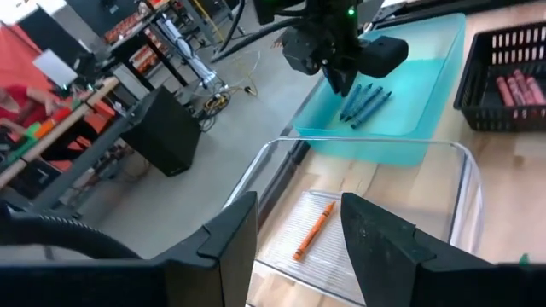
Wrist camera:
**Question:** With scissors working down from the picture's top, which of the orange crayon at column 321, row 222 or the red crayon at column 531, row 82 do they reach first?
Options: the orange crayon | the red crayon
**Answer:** the red crayon

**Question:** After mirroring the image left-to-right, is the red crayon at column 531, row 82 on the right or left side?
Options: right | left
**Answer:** left

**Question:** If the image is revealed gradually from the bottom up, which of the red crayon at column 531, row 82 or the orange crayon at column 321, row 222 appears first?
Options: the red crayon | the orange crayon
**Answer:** the orange crayon

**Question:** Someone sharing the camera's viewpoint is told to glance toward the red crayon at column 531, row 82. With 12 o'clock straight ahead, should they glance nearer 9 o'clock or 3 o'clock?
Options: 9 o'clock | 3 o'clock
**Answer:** 3 o'clock

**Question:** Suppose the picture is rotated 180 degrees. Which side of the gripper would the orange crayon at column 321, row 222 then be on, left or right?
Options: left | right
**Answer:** left

